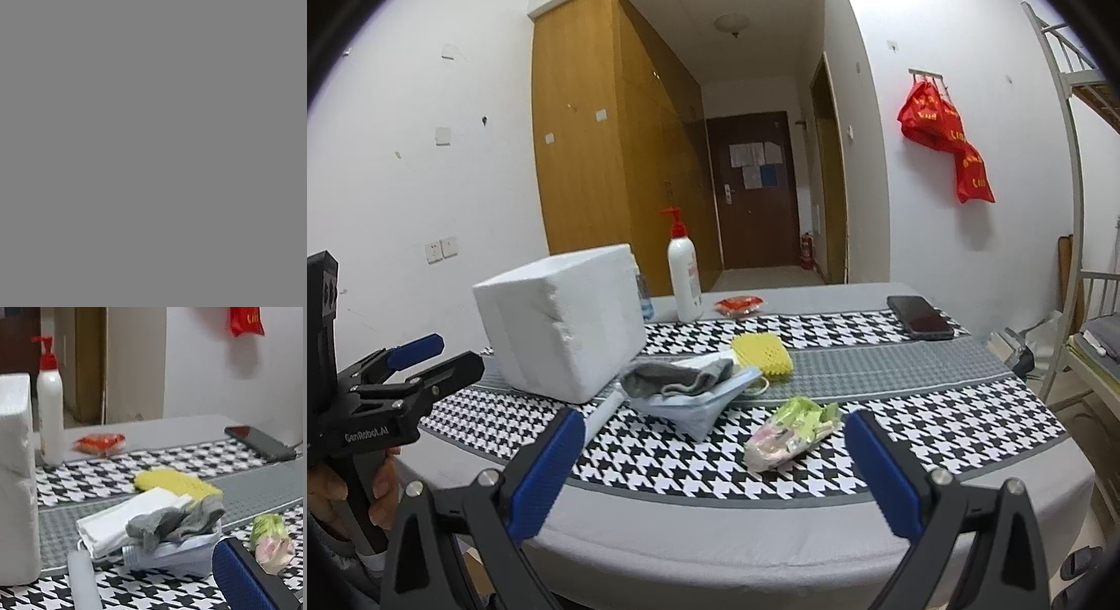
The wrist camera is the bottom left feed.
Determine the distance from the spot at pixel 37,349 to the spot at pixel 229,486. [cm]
372.5 cm
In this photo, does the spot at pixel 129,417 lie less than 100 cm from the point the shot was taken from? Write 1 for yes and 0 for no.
0
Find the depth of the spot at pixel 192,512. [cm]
31.7 cm
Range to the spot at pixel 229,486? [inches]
18.5 in
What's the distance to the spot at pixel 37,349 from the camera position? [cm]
360.3 cm
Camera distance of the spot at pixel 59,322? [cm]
327.3 cm
